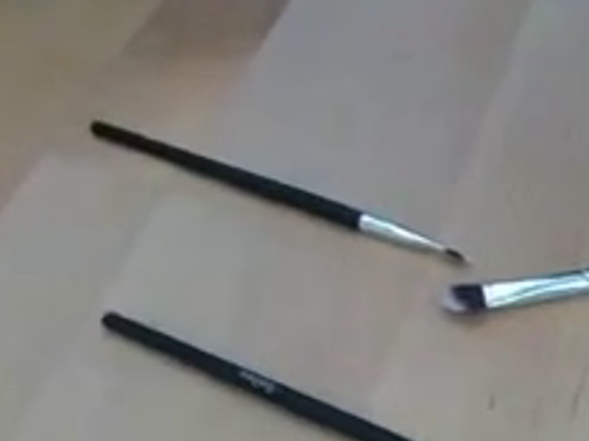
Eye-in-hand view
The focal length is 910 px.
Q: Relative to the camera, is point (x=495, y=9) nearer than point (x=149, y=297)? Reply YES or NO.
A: NO
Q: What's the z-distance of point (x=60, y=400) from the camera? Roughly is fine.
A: Maybe 28 cm.
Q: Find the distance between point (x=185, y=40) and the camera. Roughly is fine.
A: Close to 38 cm.
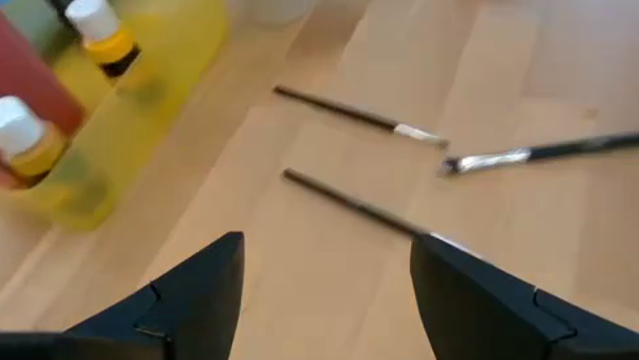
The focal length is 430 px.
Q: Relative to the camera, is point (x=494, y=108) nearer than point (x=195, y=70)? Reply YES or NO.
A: YES
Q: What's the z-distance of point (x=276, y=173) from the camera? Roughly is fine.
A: Maybe 30 cm.
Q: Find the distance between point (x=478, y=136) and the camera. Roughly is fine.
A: Close to 29 cm.
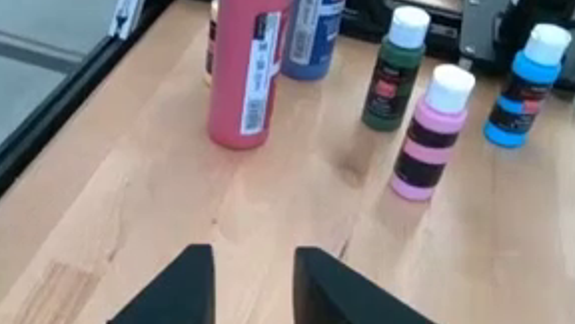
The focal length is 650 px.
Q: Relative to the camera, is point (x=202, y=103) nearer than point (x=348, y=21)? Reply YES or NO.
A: YES
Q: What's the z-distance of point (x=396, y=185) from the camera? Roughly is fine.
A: Maybe 50 cm.
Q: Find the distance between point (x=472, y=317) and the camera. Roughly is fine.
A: Close to 42 cm.
